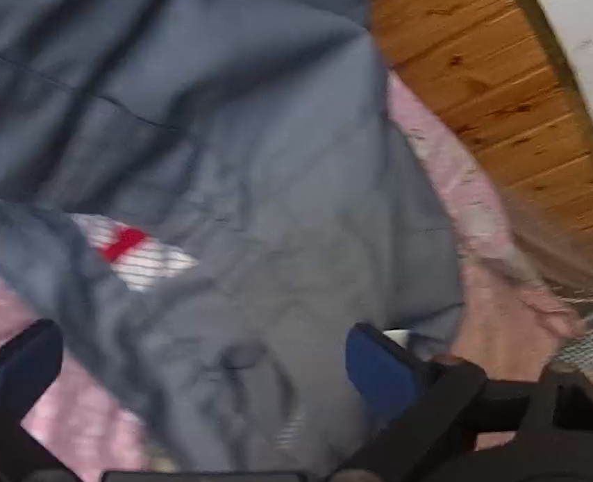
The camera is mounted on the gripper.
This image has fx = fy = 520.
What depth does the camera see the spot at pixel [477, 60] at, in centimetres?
53.8 cm
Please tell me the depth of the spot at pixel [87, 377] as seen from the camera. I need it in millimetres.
280 mm
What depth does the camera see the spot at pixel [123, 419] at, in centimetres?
29.1 cm
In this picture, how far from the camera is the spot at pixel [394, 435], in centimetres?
7.7 cm
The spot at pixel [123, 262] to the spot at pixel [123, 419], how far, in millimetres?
97 mm
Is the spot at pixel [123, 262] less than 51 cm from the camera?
yes
